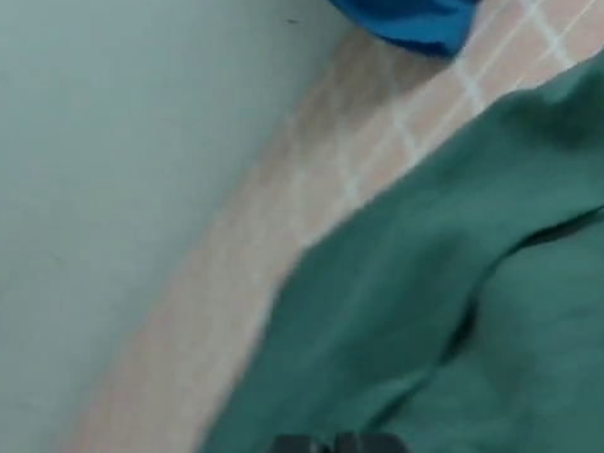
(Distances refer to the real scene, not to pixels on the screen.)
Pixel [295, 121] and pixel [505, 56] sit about 26.7 centimetres from each other.
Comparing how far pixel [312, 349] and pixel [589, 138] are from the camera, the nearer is pixel [589, 138].
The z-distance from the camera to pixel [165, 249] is 88.9 centimetres.
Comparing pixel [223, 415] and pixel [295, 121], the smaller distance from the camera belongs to pixel [223, 415].
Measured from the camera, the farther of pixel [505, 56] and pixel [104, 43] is pixel [104, 43].
